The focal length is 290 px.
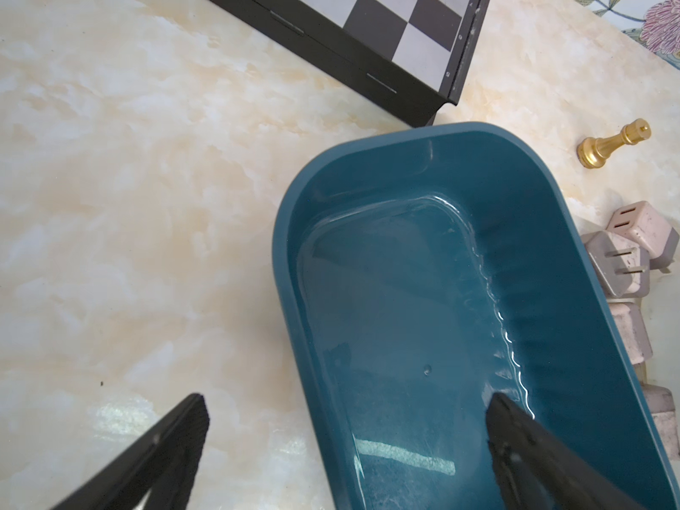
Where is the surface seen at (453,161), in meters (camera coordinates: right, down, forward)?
(0.068, -0.053, 0.169)

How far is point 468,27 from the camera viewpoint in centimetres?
20.4

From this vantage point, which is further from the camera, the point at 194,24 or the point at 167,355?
the point at 194,24

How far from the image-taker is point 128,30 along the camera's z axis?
0.580ft

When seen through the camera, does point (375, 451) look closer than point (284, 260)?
No

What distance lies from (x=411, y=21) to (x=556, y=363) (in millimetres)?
230

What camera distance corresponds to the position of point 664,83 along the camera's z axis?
33.5cm

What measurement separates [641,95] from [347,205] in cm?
39.5

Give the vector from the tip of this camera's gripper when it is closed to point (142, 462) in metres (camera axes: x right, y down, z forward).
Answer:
(-0.049, -0.003, -0.027)

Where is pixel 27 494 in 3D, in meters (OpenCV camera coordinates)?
(-0.135, 0.097, 0.130)

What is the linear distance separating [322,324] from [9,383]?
0.144 m

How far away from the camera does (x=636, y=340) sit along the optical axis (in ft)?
0.680

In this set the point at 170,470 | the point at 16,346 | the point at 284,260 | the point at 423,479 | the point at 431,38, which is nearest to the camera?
the point at 170,470

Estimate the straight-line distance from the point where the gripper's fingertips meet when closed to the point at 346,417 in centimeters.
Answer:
8.0

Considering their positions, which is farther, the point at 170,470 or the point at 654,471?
the point at 654,471

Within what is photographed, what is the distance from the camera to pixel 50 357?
14.0cm

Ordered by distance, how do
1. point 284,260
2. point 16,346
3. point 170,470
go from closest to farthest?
point 170,470
point 284,260
point 16,346

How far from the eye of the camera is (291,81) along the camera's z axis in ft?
0.656

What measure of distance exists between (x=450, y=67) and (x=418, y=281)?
139 mm

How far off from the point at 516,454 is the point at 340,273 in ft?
0.393

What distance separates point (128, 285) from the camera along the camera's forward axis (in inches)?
6.04

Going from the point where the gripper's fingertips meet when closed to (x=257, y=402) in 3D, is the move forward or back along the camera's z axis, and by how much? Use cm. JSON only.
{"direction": "forward", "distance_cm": 6.3}

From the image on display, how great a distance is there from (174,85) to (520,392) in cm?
29.6

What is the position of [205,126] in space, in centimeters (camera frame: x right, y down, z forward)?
(-8.3, -7.5, 17.9)

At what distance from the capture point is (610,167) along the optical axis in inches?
10.90

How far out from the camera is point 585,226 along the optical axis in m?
0.252

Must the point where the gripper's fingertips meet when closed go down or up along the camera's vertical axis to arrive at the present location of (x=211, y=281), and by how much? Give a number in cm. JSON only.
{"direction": "up", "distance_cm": 3.5}
